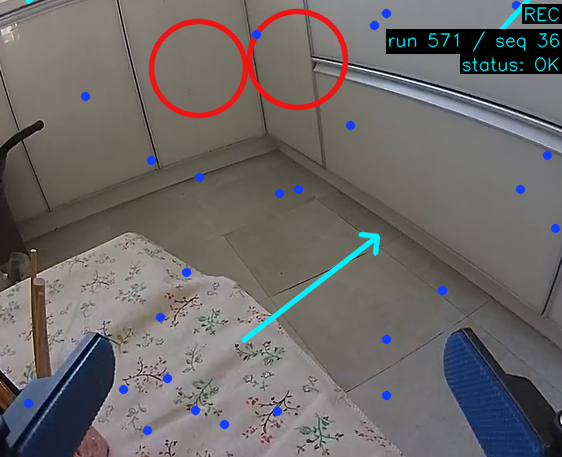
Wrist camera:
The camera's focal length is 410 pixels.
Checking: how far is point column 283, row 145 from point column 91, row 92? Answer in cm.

69.1 cm

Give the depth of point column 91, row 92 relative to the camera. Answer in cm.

111.7 cm

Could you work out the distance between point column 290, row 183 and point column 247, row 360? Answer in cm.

93.2 cm

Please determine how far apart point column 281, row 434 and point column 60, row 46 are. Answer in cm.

118.2 cm

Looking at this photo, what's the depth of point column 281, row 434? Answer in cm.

34.1 cm

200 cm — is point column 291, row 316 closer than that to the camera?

Yes

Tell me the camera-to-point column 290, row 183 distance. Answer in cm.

130.7 cm

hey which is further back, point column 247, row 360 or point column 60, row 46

Point column 60, row 46

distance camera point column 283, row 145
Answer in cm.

145.2 cm

